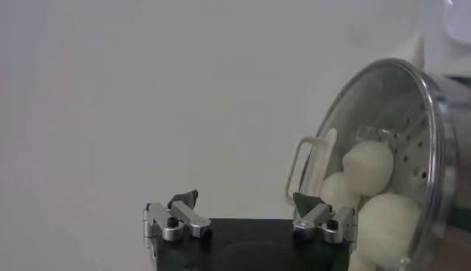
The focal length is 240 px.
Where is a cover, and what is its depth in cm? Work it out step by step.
Position in the image: (383, 159)
Opposite edges: (367, 141), (367, 196)
Size in pixels = 196 - 141 = 55 px
Physical size ≈ 7.6 cm
Depth = focal length · physical size / size in pixels = 240 · 7.6 / 55 = 33.2 cm
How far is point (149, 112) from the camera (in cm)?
60.9
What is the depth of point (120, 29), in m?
0.597
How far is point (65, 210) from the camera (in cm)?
61.0
